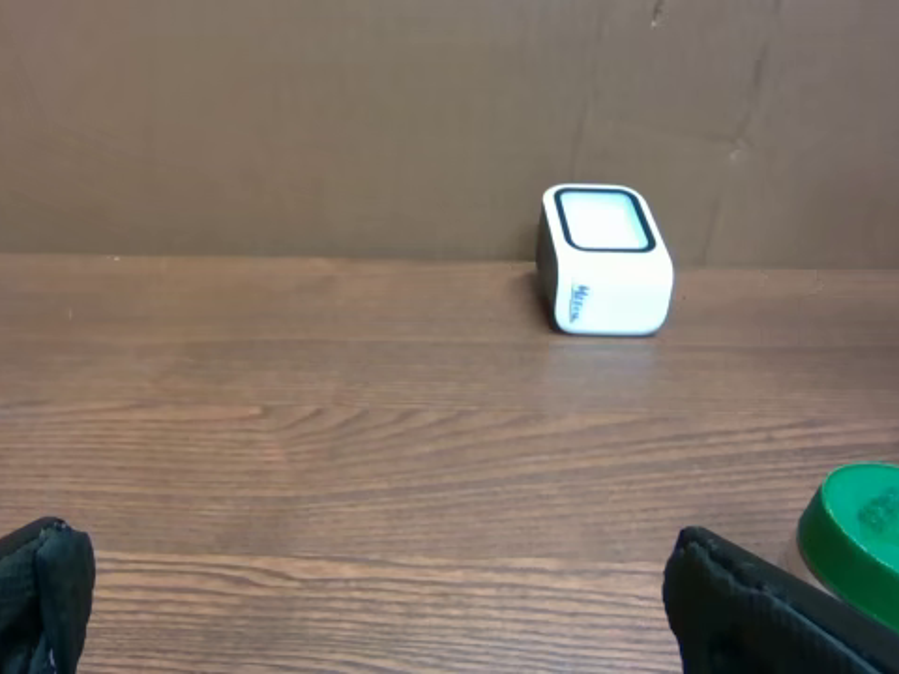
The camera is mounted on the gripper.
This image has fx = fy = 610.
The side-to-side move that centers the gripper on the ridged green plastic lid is 7.1 in right.
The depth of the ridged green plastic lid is 8.4 in.
